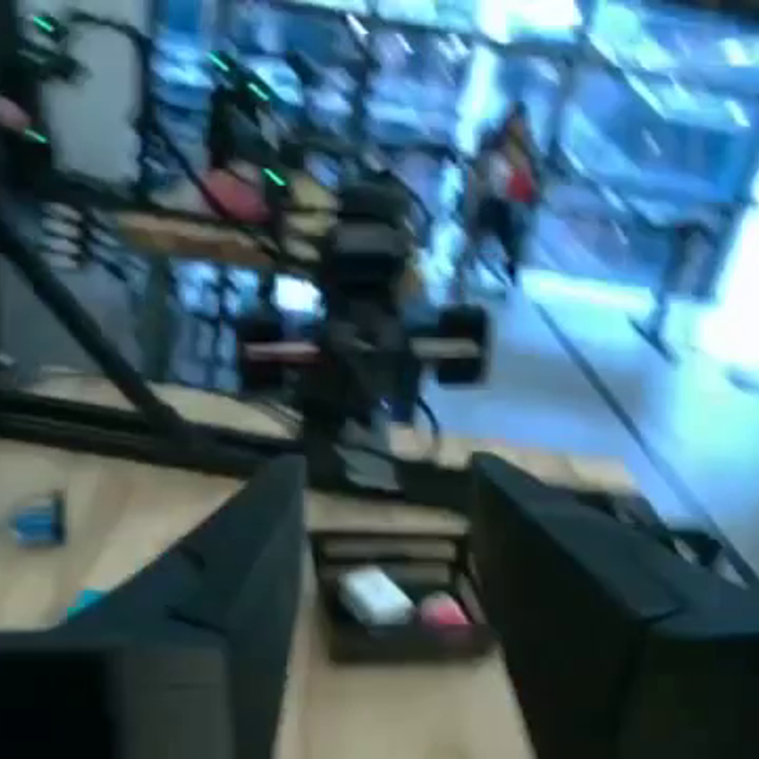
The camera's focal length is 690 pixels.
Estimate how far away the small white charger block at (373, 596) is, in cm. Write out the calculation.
Physical span ~ 6.1 cm
Edge pixels: (347, 571), (400, 623)
Span in pixels = sqrt((400 - 347)**2 + (623 - 571)**2) = 74 px
Depth = focal length * physical span / span in pixels = 690 * 6.1 / 74 = 56.9 cm
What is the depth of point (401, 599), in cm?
53.7
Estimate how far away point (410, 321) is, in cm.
50.1
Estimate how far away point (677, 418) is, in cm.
310.8
